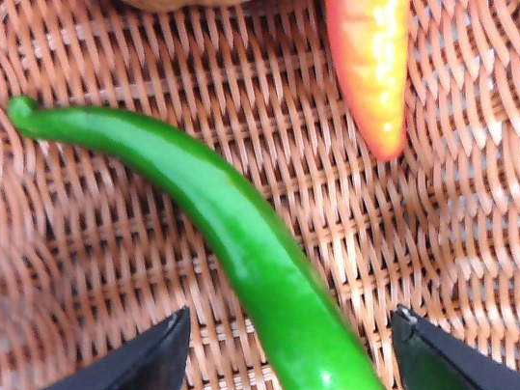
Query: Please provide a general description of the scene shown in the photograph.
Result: A long, glossy green pepper lies diagonally across a woven wicker surface, with an orange-red and yellow pepper-like item near the top right. Part of a brownish object is visible at the top edge. Two dark gripper fingers extend into view from the bottom.
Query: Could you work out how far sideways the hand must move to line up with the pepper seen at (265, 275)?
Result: 0.8cm left
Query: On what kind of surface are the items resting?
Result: A brown woven wicker surface
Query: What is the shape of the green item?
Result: Long, curved and tapered
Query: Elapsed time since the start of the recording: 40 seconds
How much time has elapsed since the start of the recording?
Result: The elapsed time is 40 seconds.
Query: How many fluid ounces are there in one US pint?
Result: There are 16 US fluid ounces in one US pint.
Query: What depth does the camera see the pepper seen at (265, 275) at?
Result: 13.0cm
